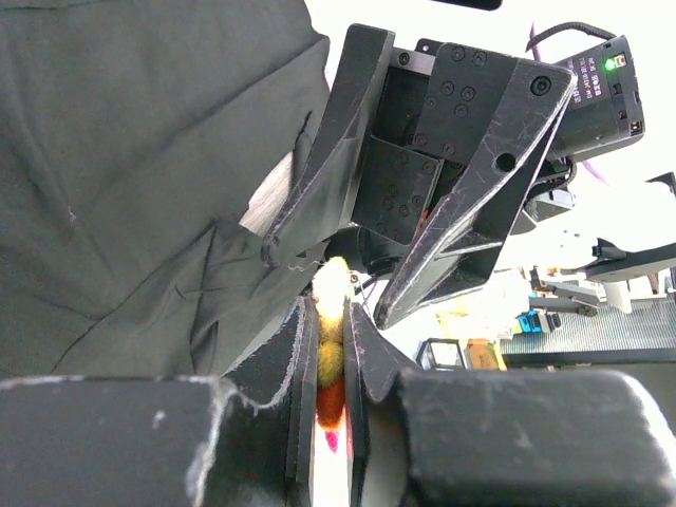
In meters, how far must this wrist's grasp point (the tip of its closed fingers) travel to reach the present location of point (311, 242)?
0.058

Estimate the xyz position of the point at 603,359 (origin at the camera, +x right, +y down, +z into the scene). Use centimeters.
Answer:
(264.1, 103.7, 409.5)

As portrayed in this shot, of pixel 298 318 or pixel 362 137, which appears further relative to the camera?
pixel 362 137

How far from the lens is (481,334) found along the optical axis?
922mm

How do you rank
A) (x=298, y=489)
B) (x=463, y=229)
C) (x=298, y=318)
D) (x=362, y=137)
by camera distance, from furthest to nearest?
(x=362, y=137)
(x=463, y=229)
(x=298, y=318)
(x=298, y=489)

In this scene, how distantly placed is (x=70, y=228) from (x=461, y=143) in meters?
0.242

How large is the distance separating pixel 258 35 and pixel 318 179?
15.70 inches

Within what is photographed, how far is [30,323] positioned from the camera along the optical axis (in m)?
0.240

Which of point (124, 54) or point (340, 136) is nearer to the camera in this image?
point (340, 136)

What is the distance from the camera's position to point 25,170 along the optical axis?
24.8 cm

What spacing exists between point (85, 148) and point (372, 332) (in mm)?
274

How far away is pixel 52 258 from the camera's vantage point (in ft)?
0.832

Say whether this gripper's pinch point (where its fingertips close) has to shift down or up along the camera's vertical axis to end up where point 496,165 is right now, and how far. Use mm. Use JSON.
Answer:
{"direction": "up", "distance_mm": 54}

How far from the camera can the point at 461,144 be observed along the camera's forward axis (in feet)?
0.623

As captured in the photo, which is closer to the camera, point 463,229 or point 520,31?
point 463,229

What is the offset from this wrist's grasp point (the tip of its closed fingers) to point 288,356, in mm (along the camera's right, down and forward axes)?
(-8, 4, -57)

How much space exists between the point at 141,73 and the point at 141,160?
0.248 ft

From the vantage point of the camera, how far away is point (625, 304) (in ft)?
2.972

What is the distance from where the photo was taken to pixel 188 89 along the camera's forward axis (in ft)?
1.258

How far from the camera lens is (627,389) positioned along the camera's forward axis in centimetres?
3.4

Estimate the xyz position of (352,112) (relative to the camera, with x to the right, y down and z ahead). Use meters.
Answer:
(0.006, -0.065, 0.188)

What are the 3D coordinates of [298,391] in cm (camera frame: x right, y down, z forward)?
(-0.8, 2.7, 8.2)

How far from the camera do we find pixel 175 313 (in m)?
0.329

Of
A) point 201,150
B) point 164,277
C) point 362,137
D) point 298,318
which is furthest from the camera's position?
point 201,150

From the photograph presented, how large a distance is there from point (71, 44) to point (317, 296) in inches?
11.13

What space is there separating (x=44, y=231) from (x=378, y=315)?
0.725ft

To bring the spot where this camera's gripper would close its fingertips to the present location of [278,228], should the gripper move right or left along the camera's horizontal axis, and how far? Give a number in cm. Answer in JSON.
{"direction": "left", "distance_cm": 2.2}
